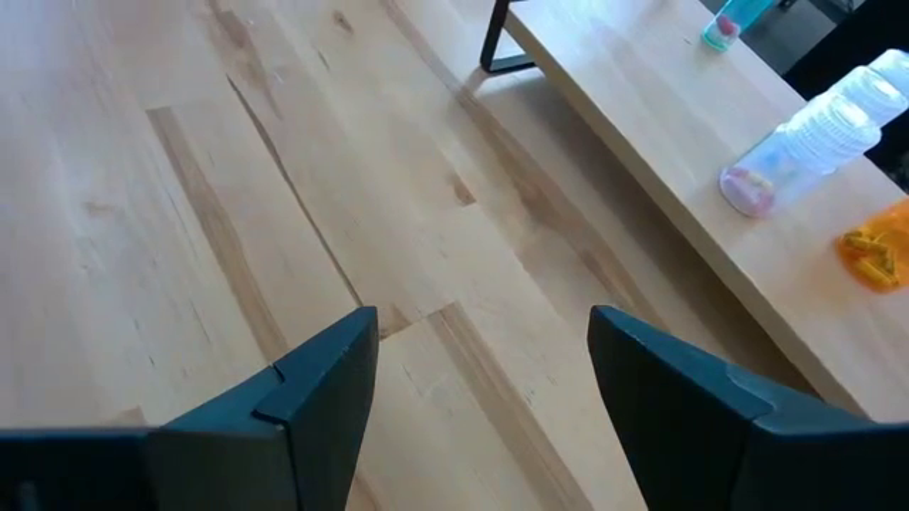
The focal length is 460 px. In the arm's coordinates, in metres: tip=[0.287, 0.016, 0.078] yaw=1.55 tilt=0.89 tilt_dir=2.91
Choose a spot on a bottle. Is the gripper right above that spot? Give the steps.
Bottle: pixel (831, 132)
Going straight down, the gripper lands at: (421, 411)
Gap right in the image ~ 0.161 m
Gap up in the image ~ 0.107 m
Image right, in the arm's axes = (cos(yaw), sin(yaw)) = (cos(1.55), sin(1.55)) = (0.021, 1.000)
Image up, in the arm's axes = (-sin(yaw), cos(yaw)) = (-1.000, 0.021)
Move = gap right * image right + gap up * image up = 0.161 * (0.021, 1.000) + 0.107 * (-1.000, 0.021) = (-0.104, 0.163) m
Target = tip + move = (0.287, 0.016) + (-0.104, 0.163) = (0.183, 0.179) m
Distance to move = sqrt((-0.104)**2 + 0.163**2) = 0.193 m
Lined up (within 0.02 m)? 0.193 >= 0.02, so no
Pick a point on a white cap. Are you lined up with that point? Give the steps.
White cap: pixel (862, 85)
Going straight down, the gripper lands at: (421, 411)
Gap right in the image ~ 0.207 m
Gap up in the image ~ 0.153 m
Image right, in the arm's axes = (cos(yaw), sin(yaw)) = (cos(1.55), sin(1.55)) = (0.021, 1.000)
Image up, in the arm's axes = (-sin(yaw), cos(yaw)) = (-1.000, 0.021)
Move = gap right * image right + gap up * image up = 0.207 * (0.021, 1.000) + 0.153 * (-1.000, 0.021) = (-0.149, 0.210) m
Target = tip + move = (0.287, 0.016) + (-0.149, 0.210) = (0.138, 0.226) m
Distance to move = sqrt((-0.149)**2 + 0.210**2) = 0.257 m
Lined up (within 0.02 m)? 0.257 >= 0.02, so no
